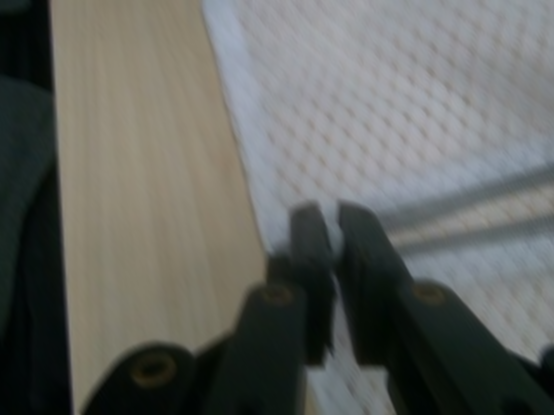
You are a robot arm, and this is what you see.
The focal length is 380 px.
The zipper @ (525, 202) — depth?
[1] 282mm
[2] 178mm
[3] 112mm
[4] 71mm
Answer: 3
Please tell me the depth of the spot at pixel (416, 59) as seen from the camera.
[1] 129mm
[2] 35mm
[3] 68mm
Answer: 1
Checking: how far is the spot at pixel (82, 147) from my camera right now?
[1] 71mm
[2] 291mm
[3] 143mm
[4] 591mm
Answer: 3
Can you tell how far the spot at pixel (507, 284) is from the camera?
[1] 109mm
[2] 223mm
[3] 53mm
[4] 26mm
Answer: 1
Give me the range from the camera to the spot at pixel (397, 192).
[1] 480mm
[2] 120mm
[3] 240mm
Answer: 2
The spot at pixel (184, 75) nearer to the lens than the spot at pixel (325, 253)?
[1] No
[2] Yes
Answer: 1
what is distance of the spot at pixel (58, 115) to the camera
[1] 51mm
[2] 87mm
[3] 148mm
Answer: 3
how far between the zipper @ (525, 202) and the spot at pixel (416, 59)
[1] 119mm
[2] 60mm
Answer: 2
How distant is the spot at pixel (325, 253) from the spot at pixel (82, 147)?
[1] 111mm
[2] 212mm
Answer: 1
